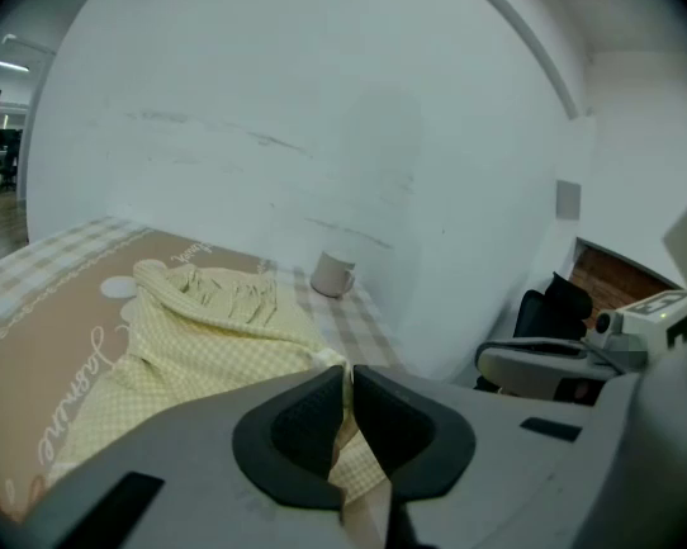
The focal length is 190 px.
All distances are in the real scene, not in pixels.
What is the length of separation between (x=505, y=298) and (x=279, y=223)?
1.162 meters

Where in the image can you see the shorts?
(194,334)

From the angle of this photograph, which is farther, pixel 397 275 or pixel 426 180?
pixel 397 275

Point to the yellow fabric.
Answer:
(337, 361)

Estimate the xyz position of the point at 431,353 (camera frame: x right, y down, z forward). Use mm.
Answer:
(436, 390, 860)

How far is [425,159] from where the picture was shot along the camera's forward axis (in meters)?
0.471

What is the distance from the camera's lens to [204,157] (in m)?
0.344

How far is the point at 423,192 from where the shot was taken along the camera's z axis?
0.511 metres

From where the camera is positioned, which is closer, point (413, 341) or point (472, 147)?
point (472, 147)

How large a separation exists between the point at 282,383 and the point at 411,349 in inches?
33.03

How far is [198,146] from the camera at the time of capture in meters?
0.328

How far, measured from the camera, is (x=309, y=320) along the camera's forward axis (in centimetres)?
32.3

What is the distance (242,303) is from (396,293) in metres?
0.492

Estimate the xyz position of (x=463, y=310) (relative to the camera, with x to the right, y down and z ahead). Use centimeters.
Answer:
(54.9, 16.3, 78.7)

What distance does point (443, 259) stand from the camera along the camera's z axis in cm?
63.1

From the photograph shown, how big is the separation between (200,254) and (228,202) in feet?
0.456

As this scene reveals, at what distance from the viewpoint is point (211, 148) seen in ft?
1.117

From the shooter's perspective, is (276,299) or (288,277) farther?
(288,277)

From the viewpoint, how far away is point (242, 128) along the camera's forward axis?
34.1cm
